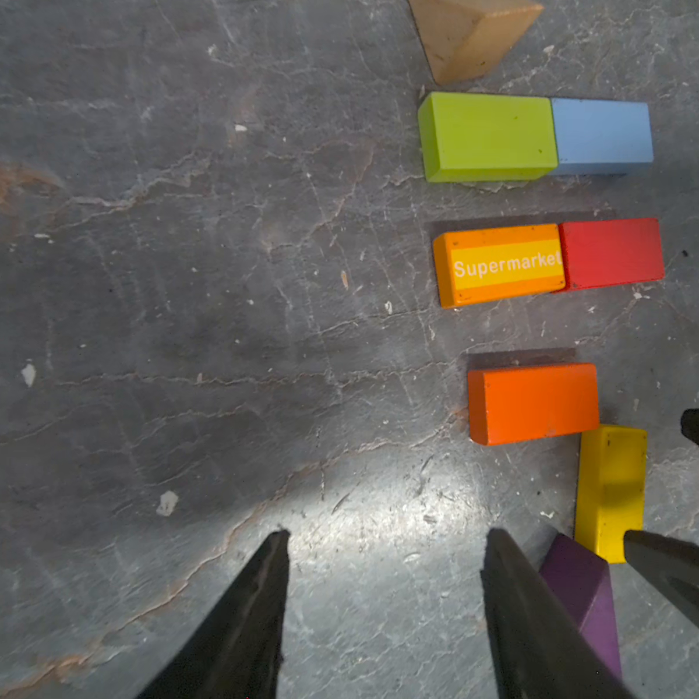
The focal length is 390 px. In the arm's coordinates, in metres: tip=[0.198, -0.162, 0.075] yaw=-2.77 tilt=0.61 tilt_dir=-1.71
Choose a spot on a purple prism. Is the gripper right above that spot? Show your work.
Purple prism: pixel (583, 592)
Spot straight below the gripper: (332, 481)
Offset right in the image: about 0.106 m
Offset up in the image: about -0.049 m
Image right, in the arm's axes = (cos(yaw), sin(yaw)) = (cos(-2.77), sin(-2.77)) = (-0.932, -0.363)
Image up, in the arm's axes = (-sin(yaw), cos(yaw)) = (0.363, -0.932)
Move = offset right * image right + offset up * image up = 0.106 * (-0.932, -0.363) + (-0.049) * (0.363, -0.932) = (-0.117, 0.007) m
New position = tip + move = (0.198, -0.162) + (-0.117, 0.007) = (0.081, -0.155) m
Distance to move = sqrt((-0.117)^2 + 0.007^2) = 0.117 m
Lined up (within 0.02 m)? 0.117 >= 0.02, so no
